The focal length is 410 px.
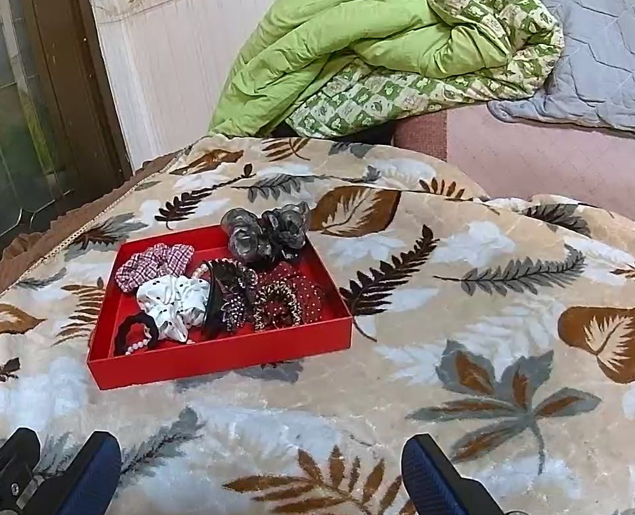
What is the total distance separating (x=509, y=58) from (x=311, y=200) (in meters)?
0.431

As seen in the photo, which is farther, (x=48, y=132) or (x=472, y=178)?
(x=48, y=132)

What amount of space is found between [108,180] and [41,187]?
253 mm

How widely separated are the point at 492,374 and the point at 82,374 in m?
0.368

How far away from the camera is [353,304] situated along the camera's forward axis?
16.41 inches

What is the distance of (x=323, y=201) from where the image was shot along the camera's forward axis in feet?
1.959

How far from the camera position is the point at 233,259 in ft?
1.504

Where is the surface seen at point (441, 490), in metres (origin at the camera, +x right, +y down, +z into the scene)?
(0.033, 0.056, 0.086)

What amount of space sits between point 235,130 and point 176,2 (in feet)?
1.781

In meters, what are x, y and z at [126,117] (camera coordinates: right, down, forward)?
(-0.580, -0.468, 1.125)

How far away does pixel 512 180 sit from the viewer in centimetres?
62.4

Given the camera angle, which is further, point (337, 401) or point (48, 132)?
point (48, 132)

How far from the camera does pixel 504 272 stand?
457 millimetres

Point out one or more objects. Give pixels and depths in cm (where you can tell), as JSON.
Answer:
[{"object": "shallow red tray", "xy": [222, 355], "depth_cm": 32.6}, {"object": "grey scrunchie", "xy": [264, 234], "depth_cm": 45.2}, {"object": "green quilt", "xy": [373, 50], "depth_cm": 68.9}, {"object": "leaf-patterned blanket", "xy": [498, 359], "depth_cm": 33.6}, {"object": "red-checked scrunchie", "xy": [153, 260], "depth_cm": 45.5}, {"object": "white dotted scrunchie", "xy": [173, 296]}]

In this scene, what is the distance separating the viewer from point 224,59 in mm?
1006

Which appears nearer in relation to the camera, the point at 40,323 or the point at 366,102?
the point at 40,323

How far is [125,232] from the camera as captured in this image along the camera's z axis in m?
0.603

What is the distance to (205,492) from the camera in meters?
0.222
